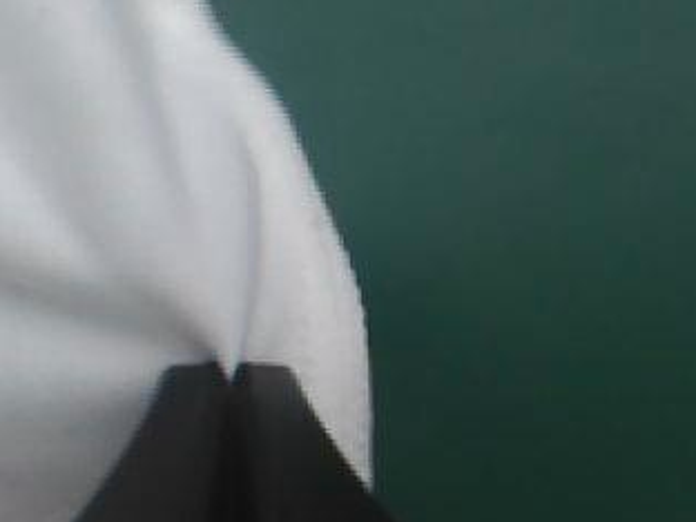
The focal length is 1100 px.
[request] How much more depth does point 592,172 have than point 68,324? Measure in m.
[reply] 0.032
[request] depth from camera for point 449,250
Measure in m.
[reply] 0.170
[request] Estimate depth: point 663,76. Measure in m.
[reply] 0.169
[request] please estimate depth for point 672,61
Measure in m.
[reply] 0.169
